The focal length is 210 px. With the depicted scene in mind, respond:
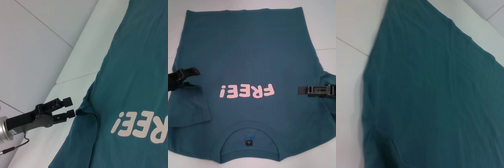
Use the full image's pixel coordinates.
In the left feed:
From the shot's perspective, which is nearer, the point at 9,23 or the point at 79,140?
the point at 79,140

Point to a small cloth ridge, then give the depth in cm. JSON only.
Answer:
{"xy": [82, 111], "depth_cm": 55.1}

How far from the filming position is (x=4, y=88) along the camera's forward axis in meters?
0.863

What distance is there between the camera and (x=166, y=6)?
55.3 centimetres

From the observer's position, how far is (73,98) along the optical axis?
693 millimetres

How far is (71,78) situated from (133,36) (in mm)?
304

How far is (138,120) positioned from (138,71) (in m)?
0.138

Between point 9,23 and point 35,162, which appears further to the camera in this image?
point 9,23

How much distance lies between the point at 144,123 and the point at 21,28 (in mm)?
721

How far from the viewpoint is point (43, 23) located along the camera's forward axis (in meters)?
0.973

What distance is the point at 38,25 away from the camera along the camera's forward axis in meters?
0.959

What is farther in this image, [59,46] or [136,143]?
[59,46]

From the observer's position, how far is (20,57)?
906 millimetres

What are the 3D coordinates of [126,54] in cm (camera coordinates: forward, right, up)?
(57.9, 11.6, 8.2)

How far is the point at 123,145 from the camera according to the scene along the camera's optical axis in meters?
0.395

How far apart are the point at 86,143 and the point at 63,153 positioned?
79mm

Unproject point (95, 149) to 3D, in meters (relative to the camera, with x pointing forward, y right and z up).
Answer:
(0.454, 0.024, -0.140)

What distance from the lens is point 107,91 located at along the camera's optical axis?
546mm
